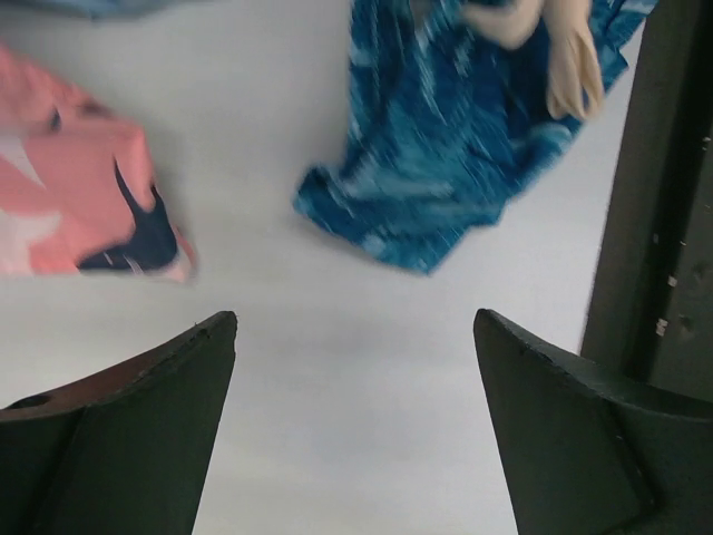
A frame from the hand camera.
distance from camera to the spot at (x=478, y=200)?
~19.2 centimetres
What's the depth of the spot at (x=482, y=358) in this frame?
~14.3 centimetres
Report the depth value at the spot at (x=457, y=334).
~26.4 centimetres
